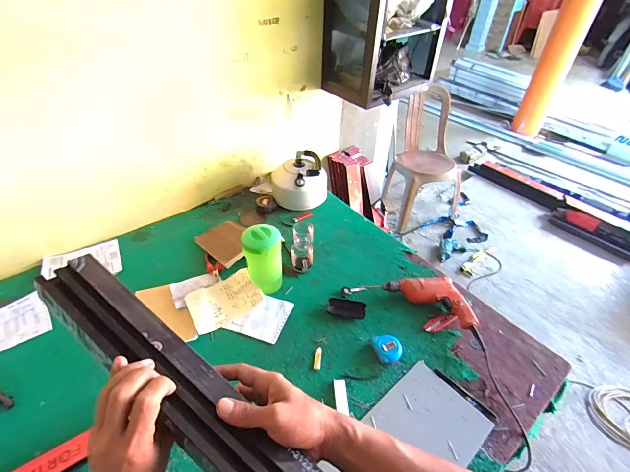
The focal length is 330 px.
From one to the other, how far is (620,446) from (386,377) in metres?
1.293

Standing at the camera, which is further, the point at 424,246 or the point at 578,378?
the point at 424,246

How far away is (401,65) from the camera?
1297mm

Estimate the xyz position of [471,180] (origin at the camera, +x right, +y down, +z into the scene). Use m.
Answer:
(1.245, -0.442, 2.609)

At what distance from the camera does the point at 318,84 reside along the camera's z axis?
1.373m

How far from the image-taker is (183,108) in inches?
43.95

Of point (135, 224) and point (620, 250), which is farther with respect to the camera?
point (620, 250)

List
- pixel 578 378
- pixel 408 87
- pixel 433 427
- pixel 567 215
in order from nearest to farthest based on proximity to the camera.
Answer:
pixel 433 427, pixel 408 87, pixel 578 378, pixel 567 215

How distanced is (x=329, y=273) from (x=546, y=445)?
1.163 meters

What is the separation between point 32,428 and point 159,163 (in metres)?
0.816

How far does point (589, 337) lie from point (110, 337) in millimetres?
2162

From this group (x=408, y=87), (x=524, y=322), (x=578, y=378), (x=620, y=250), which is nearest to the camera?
(x=408, y=87)

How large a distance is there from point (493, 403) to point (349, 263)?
53.9cm

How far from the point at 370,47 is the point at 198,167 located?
74.5 cm

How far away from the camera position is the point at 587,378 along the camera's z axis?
151.0 cm

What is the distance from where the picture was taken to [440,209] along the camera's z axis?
2491 mm

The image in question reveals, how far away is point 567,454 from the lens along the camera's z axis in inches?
50.98

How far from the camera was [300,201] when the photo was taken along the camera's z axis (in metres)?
1.292

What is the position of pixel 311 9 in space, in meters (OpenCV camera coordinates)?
(-0.011, -0.813, 1.174)

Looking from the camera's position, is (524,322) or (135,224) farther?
(524,322)

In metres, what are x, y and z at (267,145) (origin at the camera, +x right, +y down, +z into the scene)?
(-0.201, -0.380, 1.378)

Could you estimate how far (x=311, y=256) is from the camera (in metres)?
1.055

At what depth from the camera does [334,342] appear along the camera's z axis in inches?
34.48
